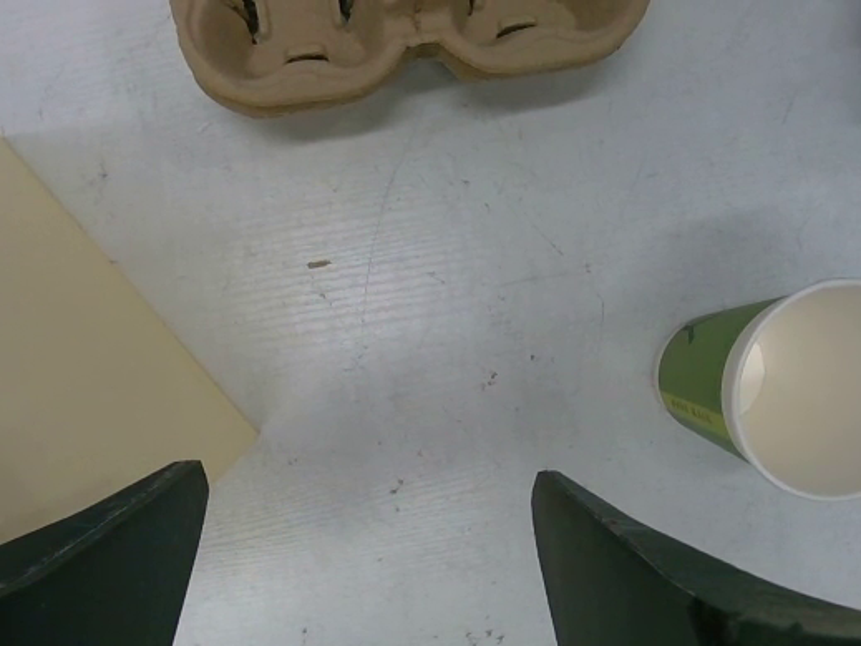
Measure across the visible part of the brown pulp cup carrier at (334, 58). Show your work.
True size ≈ 18.4 cm
Opposite edges: (186, 58), (603, 58)
Size in the image = 603 - 186 = 417 px
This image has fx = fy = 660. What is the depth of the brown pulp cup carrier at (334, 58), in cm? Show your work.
Depth = focal length · true size / size in the image = 660 · 18.4 / 417 = 29.1 cm
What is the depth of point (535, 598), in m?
0.38
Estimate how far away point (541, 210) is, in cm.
35.2
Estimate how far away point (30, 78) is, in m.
0.34
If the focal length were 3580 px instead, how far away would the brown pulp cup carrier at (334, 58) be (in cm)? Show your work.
Depth = focal length · true size / size in the image = 3580 · 18.4 / 417 = 158.0 cm
